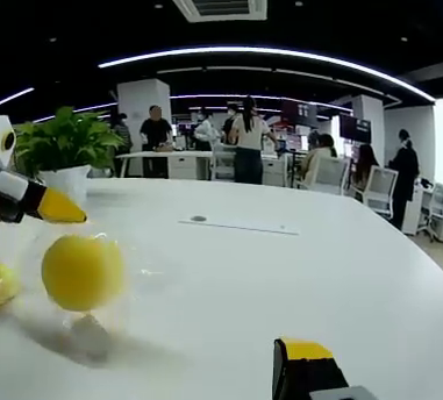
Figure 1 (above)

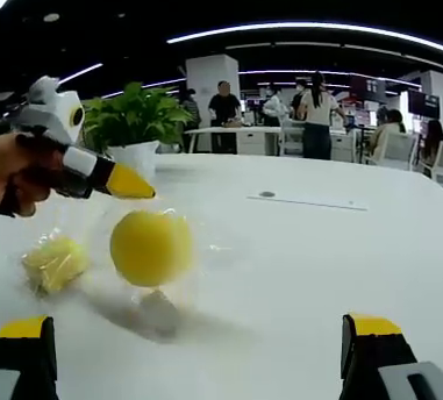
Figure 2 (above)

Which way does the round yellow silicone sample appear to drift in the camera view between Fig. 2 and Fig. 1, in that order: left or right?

Left.

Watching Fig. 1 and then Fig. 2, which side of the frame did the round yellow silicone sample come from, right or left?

Left.

